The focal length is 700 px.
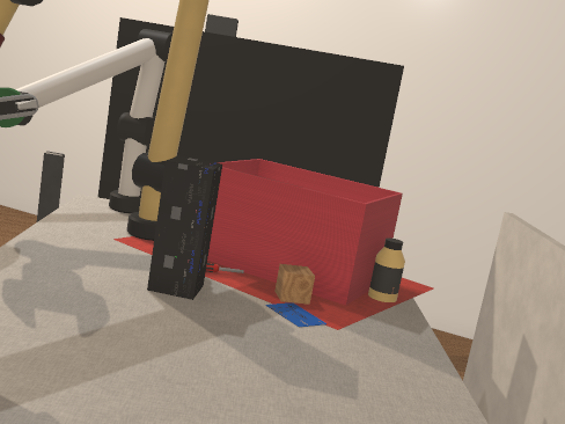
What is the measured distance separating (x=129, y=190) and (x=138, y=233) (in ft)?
0.680

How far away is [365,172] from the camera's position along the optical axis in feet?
6.016

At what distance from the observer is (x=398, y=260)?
1.193m

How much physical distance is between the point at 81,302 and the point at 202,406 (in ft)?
0.979

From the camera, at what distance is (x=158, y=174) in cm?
128.9

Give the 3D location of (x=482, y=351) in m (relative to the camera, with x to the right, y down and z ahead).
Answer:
(0.448, 0.314, 1.605)

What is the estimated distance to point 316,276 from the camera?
116.5 centimetres

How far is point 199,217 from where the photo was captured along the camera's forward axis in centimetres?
101.9

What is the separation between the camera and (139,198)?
149.2cm

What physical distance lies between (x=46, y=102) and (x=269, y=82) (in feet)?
2.087

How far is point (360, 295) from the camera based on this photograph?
1212 mm

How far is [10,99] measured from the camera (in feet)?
3.657

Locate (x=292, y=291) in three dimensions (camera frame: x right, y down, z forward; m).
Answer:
(0.015, 0.125, 1.109)

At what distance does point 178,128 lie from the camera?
130.7cm

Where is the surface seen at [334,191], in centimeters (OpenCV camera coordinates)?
(9.8, -3.8, 134.6)
